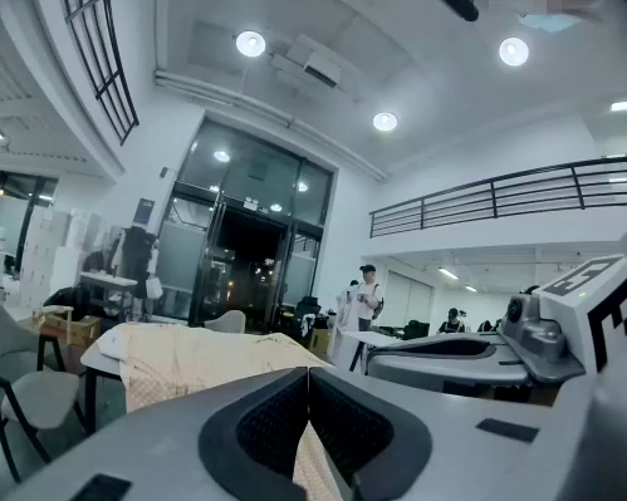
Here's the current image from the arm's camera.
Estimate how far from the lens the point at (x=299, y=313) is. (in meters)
3.171 meters.
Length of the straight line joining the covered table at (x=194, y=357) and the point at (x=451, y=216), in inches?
167.3 inches.
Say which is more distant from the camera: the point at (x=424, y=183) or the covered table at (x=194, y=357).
The point at (x=424, y=183).
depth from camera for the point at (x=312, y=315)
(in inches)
113.9 inches.
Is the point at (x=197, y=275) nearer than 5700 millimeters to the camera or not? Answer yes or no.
Yes.
